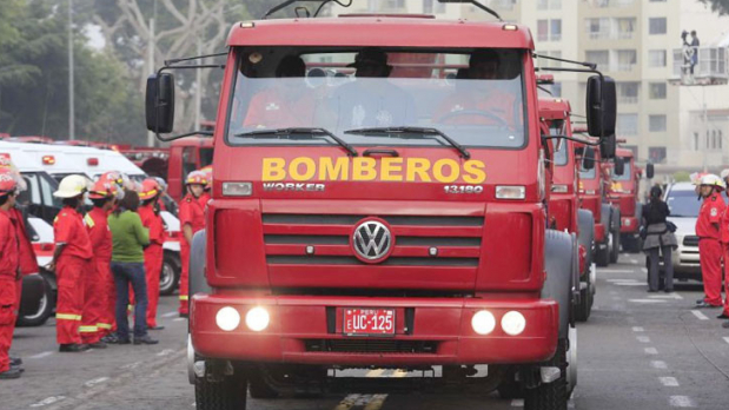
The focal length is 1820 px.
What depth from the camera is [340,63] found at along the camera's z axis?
11.1 meters

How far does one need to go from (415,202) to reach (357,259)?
1.57ft

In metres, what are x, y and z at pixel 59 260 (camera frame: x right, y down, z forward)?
(-3.14, 0.58, 18.77)

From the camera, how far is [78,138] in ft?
249

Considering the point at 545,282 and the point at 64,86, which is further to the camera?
the point at 64,86

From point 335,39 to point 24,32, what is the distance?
198 feet

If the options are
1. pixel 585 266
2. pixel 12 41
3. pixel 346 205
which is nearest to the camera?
pixel 346 205

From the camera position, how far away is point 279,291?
10784 millimetres

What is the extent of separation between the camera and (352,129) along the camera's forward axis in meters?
10.9

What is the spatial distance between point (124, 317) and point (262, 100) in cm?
927

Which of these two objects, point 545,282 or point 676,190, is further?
point 676,190

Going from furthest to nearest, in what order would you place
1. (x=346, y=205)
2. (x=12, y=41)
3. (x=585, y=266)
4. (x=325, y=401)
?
(x=12, y=41) > (x=585, y=266) > (x=325, y=401) > (x=346, y=205)

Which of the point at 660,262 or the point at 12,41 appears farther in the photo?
the point at 12,41

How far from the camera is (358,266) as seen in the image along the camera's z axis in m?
10.6

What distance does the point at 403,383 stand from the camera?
1094cm

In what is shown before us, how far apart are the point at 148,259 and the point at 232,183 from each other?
11254 mm

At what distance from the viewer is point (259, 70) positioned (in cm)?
1118

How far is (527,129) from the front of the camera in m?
10.9

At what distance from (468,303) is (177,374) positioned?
6244 mm

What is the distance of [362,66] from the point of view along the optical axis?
36.6 ft

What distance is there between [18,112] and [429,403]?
190 feet

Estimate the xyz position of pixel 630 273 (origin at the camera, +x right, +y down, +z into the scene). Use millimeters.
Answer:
(5519, 1429, 37751)

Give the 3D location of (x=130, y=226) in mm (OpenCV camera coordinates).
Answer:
(-2556, 238, 19889)
